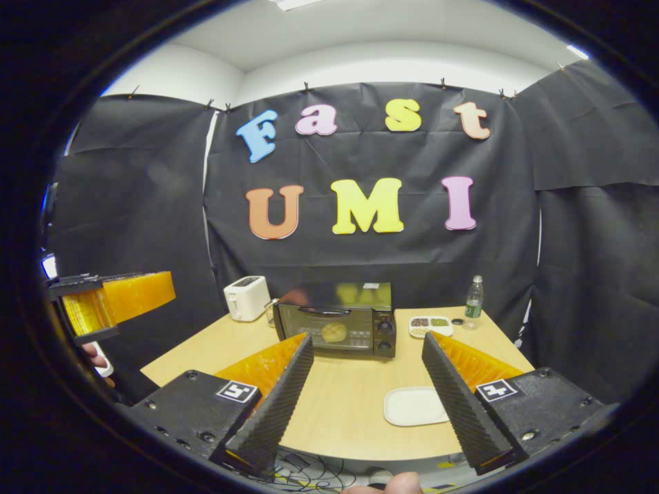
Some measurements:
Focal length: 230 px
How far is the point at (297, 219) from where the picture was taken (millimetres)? 1090
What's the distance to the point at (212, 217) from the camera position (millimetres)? 1077
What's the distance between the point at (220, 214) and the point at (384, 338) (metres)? 1.041
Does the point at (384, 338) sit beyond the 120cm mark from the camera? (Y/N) N
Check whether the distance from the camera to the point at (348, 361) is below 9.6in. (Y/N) N
